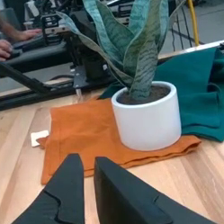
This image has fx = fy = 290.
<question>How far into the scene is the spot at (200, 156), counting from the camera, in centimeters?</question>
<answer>41.9 cm</answer>
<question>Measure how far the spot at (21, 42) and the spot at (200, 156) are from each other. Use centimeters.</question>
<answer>99.4 cm</answer>
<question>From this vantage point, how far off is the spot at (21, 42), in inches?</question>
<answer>47.2 in</answer>
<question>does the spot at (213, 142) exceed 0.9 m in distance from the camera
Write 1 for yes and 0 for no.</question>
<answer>0</answer>
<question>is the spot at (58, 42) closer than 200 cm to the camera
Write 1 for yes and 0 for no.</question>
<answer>1</answer>
